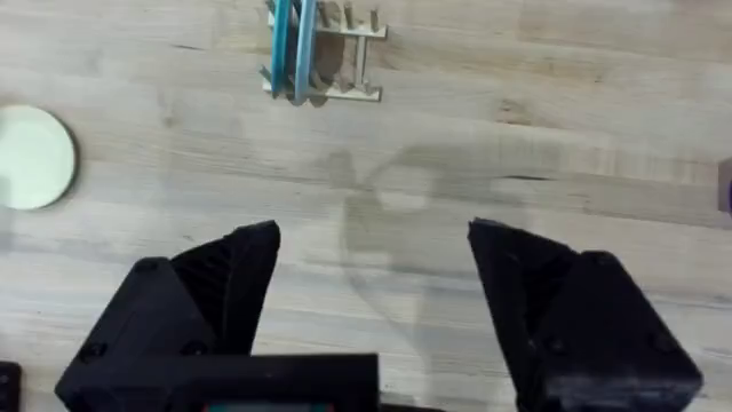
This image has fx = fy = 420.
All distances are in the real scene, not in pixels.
The vector from pixel (40,246) to pixel (405,381) has a length of four hundred forty-five millimetres.
From the viewpoint of this photo, pixel (167,198) is four hundred seventy-three millimetres away.
From where the picture was taken, pixel (405,381) is about four hundred eighty-three millimetres away.
Pixel (317,325) appears at a camera distance of four hundred eighty millimetres.
Relative to the camera, pixel (40,246) sits at a depth of four hundred seventy-six millimetres.
Comparing pixel (531,120) with pixel (283,47), the nearer to the camera is pixel (283,47).
The camera sees pixel (517,174) at a depth of four hundred seventy millimetres.
Measured in 3D, the distance from pixel (317,325) to pixel (517,174) is two hundred eighty-five millimetres.
